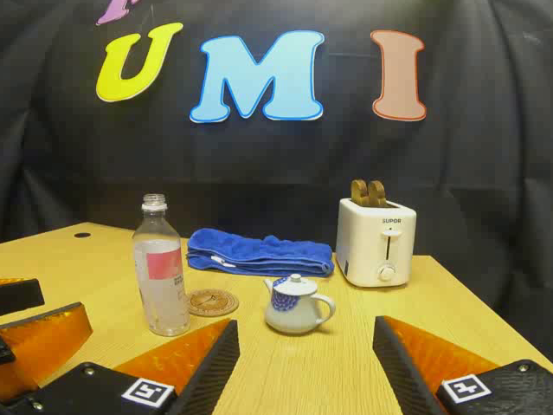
[request] Which is nearer to the camera, would you say: the pale wooden desk at pixel (301, 405) or the round brown coaster at pixel (212, 303)? Format: JSON
[reply] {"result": "pale wooden desk"}
[request] What's the distance to the blue folded towel at pixel (259, 254) from the camera position, in cm? Format: JSON
[reply] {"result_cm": 58.4}
[request] Which is nearer to the camera, would you say: point (396, 290) or point (463, 27)? Format: JSON
[reply] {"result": "point (396, 290)"}
[request] closer one? point (331, 221) / point (106, 342)
Format: JSON
[reply] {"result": "point (106, 342)"}
[request] Please tell me the depth of point (495, 171) as seen from the camera. (in cm) Format: JSON
[reply] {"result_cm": 57.8}
[request] Is point (240, 93) at less than 38 cm from the camera? Format: JSON
[reply] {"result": false}
